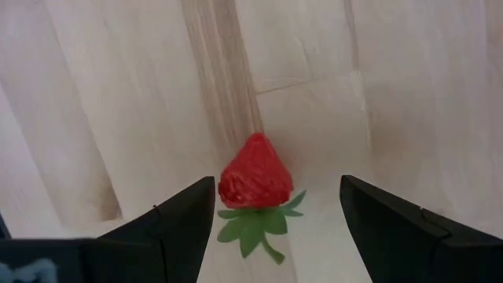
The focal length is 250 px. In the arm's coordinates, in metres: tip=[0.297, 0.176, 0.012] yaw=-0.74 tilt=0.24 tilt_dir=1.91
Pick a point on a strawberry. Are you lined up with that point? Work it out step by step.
Strawberry: at (255, 174)
Going straight down, the gripper lands at: (277, 186)
Offset right in the image: about -0.008 m
Offset up in the image: about 0.007 m
Image right, in the arm's axes = (cos(yaw), sin(yaw)) = (cos(-0.74), sin(-0.74)) = (0.738, -0.674)
Image up, in the arm's axes = (-sin(yaw), cos(yaw)) = (0.674, 0.738)
Move = offset right * image right + offset up * image up = -0.008 * (0.738, -0.674) + 0.007 * (0.674, 0.738) = (-0.001, 0.011) m
Goal = tip + move = (0.297, 0.176) + (-0.001, 0.011) = (0.296, 0.187) m
Distance to move = sqrt((-0.001)^2 + 0.011^2) = 0.011 m
Lined up (within 0.02 m)? 0.011 < 0.02, so yes
